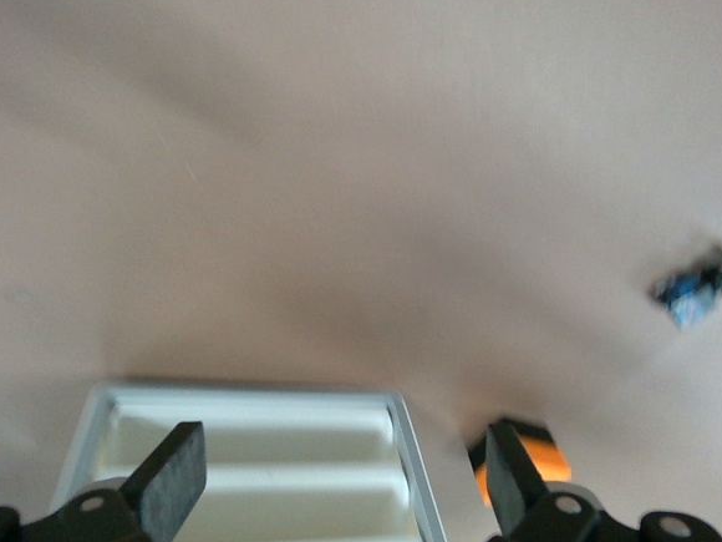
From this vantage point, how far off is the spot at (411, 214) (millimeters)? 379 mm.
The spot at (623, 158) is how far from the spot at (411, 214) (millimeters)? 173 mm.
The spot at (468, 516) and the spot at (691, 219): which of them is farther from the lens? The spot at (468, 516).
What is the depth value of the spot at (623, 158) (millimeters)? 371 mm.
